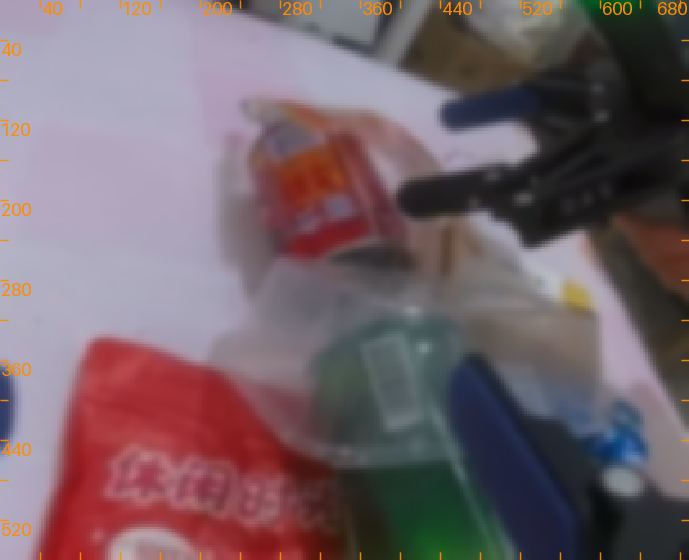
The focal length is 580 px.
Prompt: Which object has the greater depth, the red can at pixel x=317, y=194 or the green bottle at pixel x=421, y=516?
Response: Of the red can at pixel x=317, y=194 and the green bottle at pixel x=421, y=516, the more distant from the viewpoint is the red can.

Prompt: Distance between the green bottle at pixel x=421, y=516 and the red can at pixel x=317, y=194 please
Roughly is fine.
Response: A straight line from the green bottle at pixel x=421, y=516 to the red can at pixel x=317, y=194 would be 15 centimetres long.

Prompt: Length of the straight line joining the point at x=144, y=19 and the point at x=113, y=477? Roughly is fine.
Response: The straight-line distance between the point at x=144, y=19 and the point at x=113, y=477 is 37 centimetres.

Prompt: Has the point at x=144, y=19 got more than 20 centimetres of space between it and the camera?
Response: yes

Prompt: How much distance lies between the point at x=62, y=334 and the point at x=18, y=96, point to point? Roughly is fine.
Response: Going straight from the point at x=62, y=334 to the point at x=18, y=96 covers 17 centimetres.

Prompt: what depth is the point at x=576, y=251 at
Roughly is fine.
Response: In this image, the depth of the point at x=576, y=251 is roughly 47 centimetres.

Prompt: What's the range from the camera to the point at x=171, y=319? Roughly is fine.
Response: Measured from the camera, the point at x=171, y=319 is 25 centimetres away.

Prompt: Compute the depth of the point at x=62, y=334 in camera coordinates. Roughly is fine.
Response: The point at x=62, y=334 has a depth from the camera of 22 centimetres.

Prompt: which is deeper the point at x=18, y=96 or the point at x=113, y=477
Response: Checking the point at x=18, y=96 against the point at x=113, y=477, the farther from the camera turns out to be the point at x=18, y=96.

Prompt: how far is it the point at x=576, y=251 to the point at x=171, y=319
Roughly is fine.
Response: The Euclidean distance from the point at x=576, y=251 to the point at x=171, y=319 measures 35 centimetres.

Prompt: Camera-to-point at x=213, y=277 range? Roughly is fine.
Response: The estimated depth of the point at x=213, y=277 from the camera is 28 centimetres.

